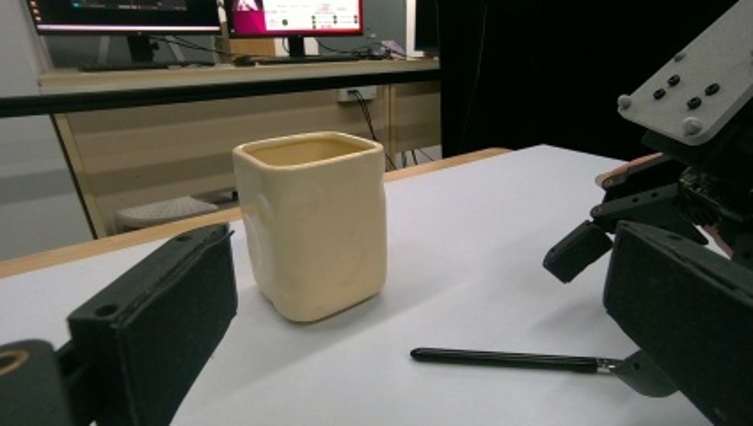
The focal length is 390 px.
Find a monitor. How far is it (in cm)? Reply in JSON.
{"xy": [293, 20], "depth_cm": 173.2}
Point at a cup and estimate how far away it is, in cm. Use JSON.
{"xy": [309, 183], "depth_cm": 21.8}
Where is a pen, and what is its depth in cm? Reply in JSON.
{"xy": [581, 364], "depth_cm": 21.4}
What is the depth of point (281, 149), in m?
0.280
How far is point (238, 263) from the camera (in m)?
0.336
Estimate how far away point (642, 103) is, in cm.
17.6
